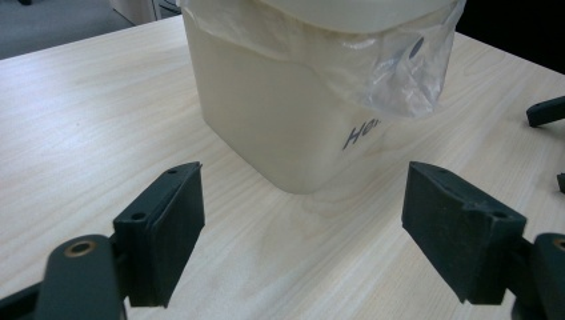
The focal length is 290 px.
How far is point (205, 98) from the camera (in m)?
0.243
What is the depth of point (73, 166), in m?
0.224
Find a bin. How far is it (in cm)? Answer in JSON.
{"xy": [312, 67], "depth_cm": 13.9}
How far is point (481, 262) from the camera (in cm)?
6.7
